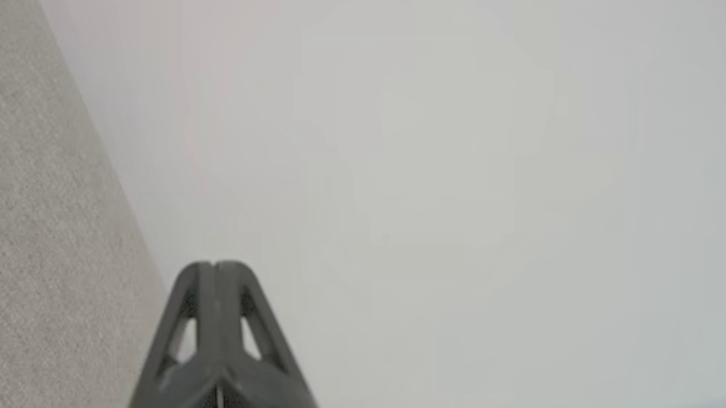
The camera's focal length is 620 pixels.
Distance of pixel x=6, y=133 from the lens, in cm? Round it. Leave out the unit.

27

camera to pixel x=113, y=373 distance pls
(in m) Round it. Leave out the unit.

0.30

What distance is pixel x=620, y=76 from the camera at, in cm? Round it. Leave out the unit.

58

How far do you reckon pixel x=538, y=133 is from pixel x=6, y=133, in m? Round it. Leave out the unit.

0.47

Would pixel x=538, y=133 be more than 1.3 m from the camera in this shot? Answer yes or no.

no

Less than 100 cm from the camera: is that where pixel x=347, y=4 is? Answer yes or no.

yes

